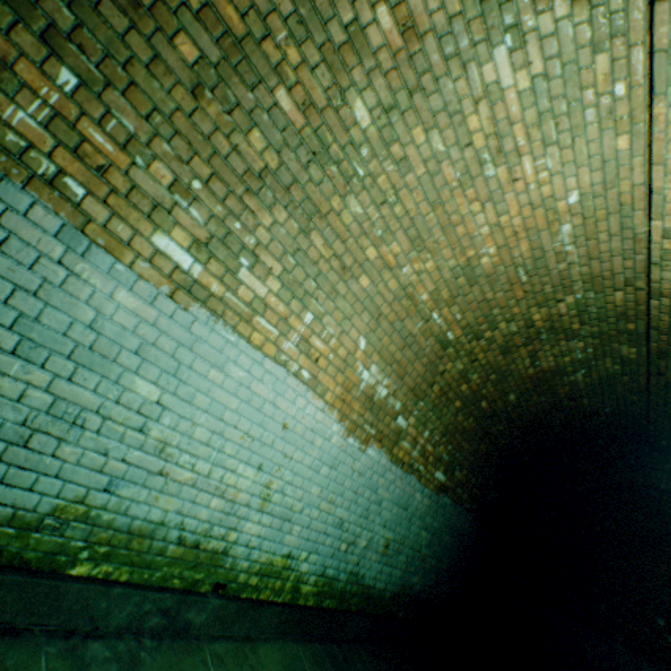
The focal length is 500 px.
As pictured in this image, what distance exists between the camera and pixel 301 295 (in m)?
3.72

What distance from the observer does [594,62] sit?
315cm

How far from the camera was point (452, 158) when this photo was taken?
12.3 feet

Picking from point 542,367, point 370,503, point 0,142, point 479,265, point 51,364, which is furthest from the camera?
point 542,367

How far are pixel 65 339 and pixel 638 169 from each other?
408cm

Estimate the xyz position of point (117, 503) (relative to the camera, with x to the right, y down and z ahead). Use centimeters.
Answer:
(-128, 97, 295)

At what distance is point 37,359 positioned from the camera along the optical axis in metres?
2.41

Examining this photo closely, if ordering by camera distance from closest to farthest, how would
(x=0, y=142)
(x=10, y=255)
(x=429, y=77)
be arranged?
1. (x=0, y=142)
2. (x=10, y=255)
3. (x=429, y=77)

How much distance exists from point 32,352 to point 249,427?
1.64m

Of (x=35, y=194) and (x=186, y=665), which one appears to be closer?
(x=35, y=194)

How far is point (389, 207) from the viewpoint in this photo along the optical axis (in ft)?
12.6

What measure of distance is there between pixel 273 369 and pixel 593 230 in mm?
3097

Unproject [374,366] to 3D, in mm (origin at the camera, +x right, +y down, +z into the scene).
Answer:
(352, 282, 4735)

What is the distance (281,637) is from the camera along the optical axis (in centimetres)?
440

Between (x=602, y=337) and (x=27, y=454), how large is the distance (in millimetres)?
5978

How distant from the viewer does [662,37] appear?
9.23 ft

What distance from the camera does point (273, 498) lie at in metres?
4.08

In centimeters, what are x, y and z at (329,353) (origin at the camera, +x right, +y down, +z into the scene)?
(-5, 15, 419)

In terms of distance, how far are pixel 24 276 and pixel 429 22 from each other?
8.58 ft

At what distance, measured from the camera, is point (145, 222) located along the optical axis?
105 inches

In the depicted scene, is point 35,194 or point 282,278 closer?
point 35,194

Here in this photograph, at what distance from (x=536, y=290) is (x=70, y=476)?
451 cm
